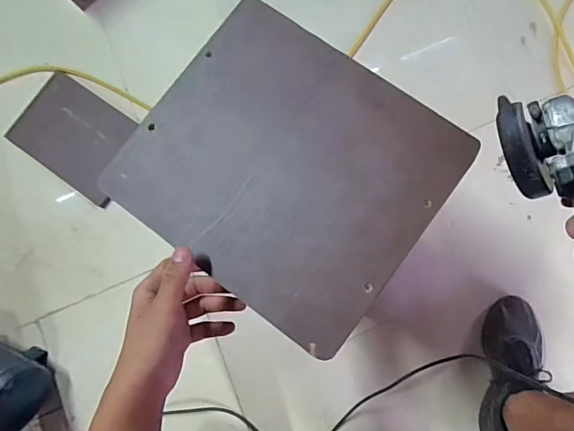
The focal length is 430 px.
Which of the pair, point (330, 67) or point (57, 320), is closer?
point (330, 67)

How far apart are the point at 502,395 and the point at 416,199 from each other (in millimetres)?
504

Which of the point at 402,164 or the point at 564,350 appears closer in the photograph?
the point at 402,164

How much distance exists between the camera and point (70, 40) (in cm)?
115.8

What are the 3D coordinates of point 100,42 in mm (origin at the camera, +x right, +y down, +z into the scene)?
(-438, -417, 1129)

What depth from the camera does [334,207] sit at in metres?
0.420

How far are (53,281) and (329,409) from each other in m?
0.669

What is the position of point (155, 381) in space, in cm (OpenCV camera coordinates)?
(-10.9, 14.3, 38.9)

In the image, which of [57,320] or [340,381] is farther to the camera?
[57,320]

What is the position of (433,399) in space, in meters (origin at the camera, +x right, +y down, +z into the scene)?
(0.298, 0.371, 0.831)

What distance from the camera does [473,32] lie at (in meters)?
0.922

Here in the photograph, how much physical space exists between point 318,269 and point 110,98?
2.895ft

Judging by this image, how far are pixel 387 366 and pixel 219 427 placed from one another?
369 millimetres

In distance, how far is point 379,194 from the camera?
0.411 meters

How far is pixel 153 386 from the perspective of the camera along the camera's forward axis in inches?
15.24

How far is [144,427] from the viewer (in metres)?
0.381

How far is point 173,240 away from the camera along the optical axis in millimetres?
446

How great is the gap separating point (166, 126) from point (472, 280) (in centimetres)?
68.7

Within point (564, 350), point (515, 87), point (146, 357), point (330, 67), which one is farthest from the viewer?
point (515, 87)

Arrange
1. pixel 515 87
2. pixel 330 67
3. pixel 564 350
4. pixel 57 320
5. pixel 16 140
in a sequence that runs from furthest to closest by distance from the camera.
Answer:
pixel 16 140 → pixel 57 320 → pixel 515 87 → pixel 564 350 → pixel 330 67

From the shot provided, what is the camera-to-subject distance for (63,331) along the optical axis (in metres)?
1.007

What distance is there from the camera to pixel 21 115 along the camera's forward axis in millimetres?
1143

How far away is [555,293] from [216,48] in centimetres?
78.4
